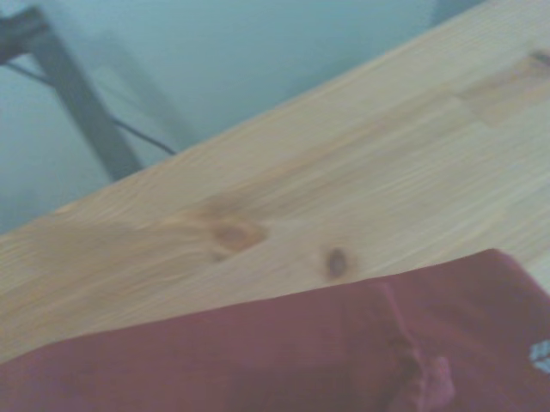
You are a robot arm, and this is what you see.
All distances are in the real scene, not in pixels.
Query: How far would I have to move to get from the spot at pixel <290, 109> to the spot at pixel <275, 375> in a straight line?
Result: about 162 mm
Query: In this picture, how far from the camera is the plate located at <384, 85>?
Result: I don't see a plate.
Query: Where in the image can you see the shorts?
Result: <301, 360>
